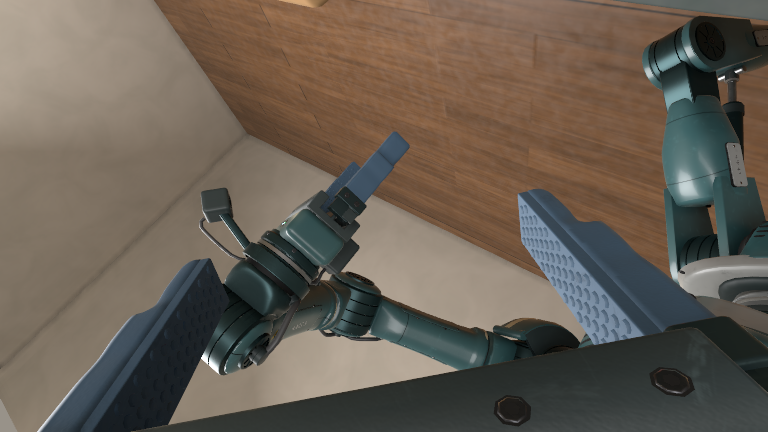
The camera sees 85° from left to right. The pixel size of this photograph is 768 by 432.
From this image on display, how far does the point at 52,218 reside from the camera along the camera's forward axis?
3.305 metres

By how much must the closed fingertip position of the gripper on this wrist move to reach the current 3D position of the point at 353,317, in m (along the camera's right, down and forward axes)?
(-0.038, 0.136, 0.459)

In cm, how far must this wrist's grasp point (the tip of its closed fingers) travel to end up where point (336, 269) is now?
24.6

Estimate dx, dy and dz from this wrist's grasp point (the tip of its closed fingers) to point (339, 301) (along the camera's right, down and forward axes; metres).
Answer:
(-0.053, 0.102, 0.406)

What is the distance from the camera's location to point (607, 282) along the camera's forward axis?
9.4cm

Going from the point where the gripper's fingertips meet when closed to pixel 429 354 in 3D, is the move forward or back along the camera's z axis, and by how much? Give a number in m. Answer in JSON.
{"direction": "forward", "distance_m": 0.489}

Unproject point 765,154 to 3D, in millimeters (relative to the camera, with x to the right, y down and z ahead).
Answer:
(1166, -188, 1277)

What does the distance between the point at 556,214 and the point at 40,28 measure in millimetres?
3771

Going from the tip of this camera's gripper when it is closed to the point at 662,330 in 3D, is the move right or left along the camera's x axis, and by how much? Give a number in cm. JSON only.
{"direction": "right", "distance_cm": 5.8}

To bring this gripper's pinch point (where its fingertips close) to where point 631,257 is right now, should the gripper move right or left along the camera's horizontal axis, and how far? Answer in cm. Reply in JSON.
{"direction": "right", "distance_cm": 6.5}

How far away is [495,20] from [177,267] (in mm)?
3243

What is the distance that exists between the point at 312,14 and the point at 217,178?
245.5 centimetres

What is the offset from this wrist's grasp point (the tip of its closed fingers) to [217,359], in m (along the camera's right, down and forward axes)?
(-0.126, 0.102, 0.181)

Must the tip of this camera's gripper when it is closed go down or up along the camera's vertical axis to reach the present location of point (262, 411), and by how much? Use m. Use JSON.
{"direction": "down", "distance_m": 0.018}

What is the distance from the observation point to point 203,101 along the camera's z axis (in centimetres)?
389.5

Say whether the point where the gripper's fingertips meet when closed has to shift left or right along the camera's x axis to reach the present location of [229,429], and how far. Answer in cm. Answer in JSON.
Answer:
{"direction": "left", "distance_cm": 1.7}

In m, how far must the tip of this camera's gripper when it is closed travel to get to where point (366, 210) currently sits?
3.316

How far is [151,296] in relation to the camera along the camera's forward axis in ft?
11.476

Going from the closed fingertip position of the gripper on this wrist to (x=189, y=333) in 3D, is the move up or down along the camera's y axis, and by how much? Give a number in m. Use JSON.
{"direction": "down", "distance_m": 0.024}

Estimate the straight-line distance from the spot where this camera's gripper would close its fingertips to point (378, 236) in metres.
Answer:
3.144
